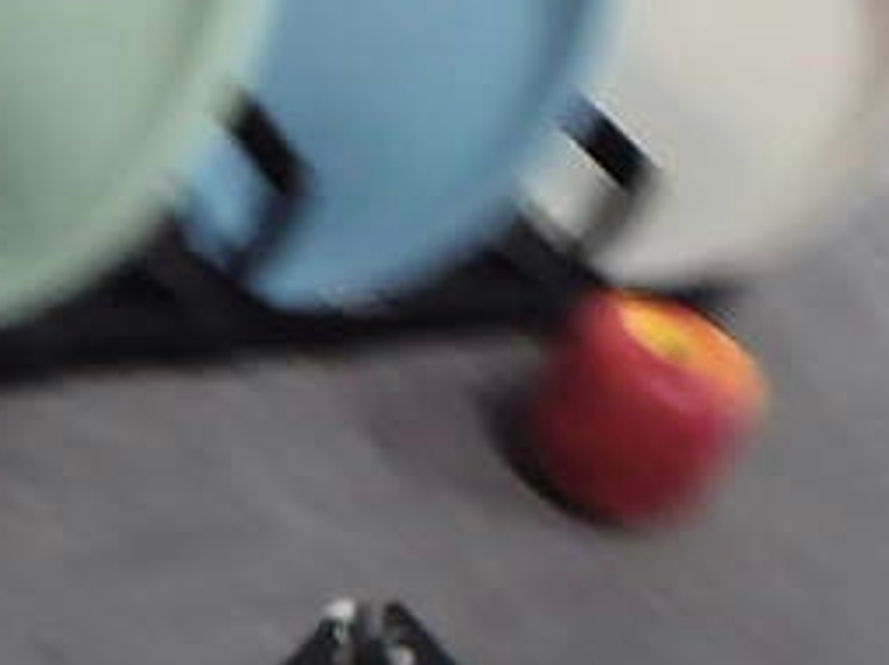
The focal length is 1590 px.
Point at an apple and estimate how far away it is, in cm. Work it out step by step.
Location: (649, 397)
Edge pixels: (591, 513), (692, 309)
Size in the image = √((692 − 591)² + (513 − 309)²) = 228 px
Actual size ≈ 7.8 cm
Depth = focal length × actual size / size in the image = 1590 × 7.8 / 228 = 54.4 cm
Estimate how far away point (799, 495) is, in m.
0.605
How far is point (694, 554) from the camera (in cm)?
55.5
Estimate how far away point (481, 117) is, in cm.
52.5
